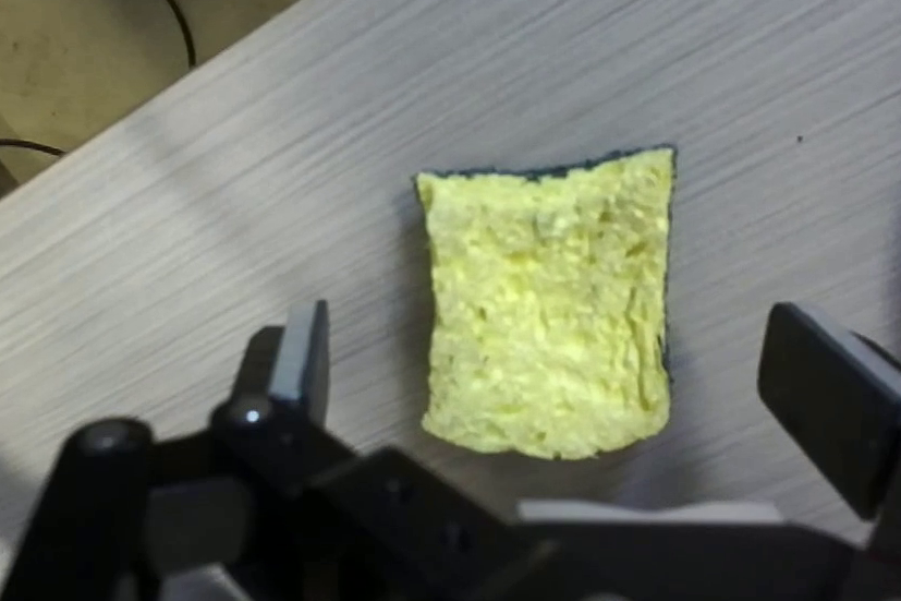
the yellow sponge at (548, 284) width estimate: 4.6cm.
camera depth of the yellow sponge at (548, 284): 16.2cm.
